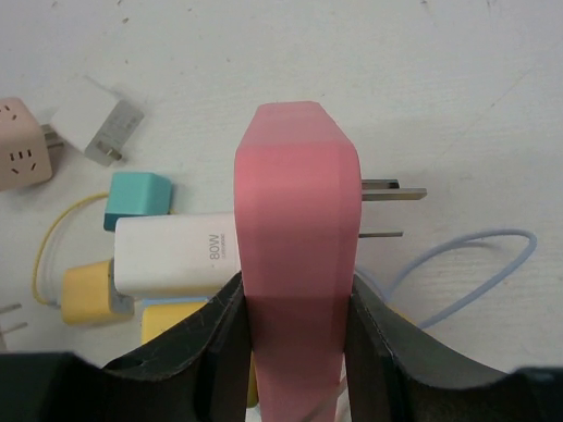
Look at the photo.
**Now determine: the surface at column 442, row 74 or the surface at column 26, row 320, which is farther from the camera? Answer in a sentence.**
Comparing how far the surface at column 442, row 74 and the surface at column 26, row 320 are from the camera, the farther is the surface at column 26, row 320.

**How far away does the surface at column 524, row 252 sit from the point where this was shot? Roughly is fine. Answer in a sentence.**
From where the picture was taken, the surface at column 524, row 252 is about 228 millimeters away.

**Work out how far the surface at column 272, row 89 is from the surface at column 524, row 252. Roughly is fine. Answer in a sentence.**
The direct distance between the surface at column 272, row 89 and the surface at column 524, row 252 works out to 206 millimeters.

